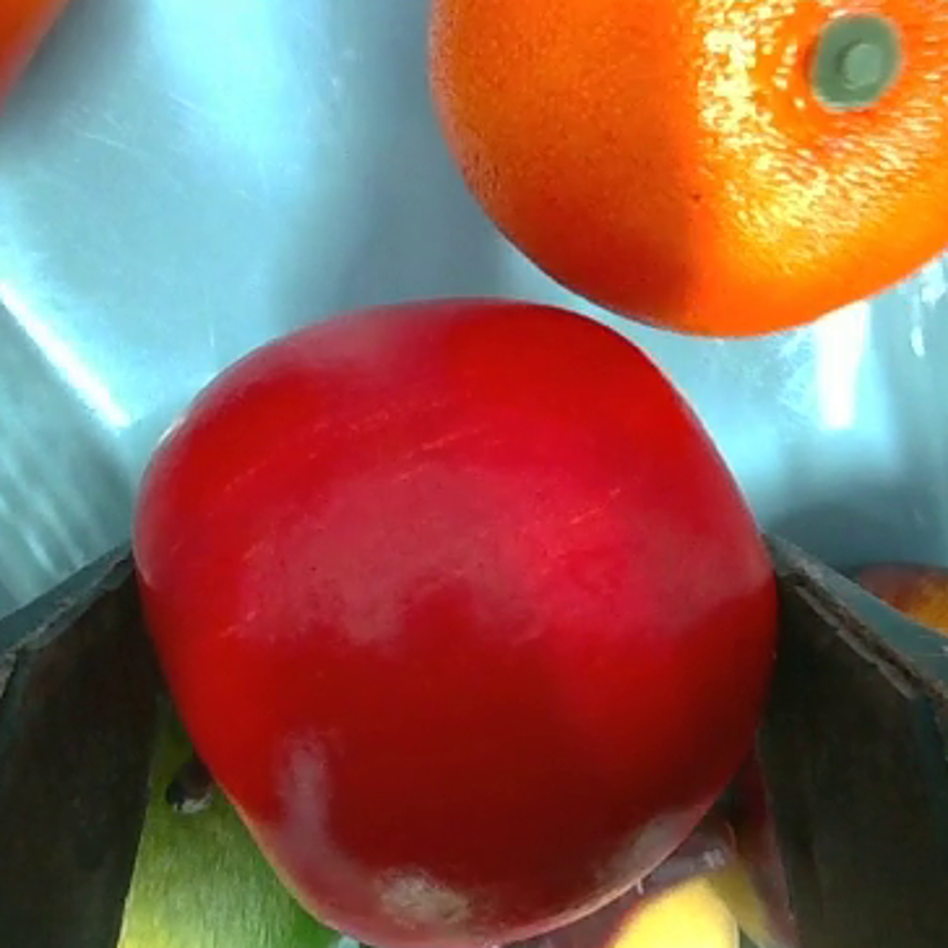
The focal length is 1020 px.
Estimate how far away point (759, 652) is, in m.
0.12
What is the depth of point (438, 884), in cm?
10.4
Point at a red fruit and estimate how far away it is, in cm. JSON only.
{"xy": [457, 613], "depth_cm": 9.9}
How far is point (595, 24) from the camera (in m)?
0.10
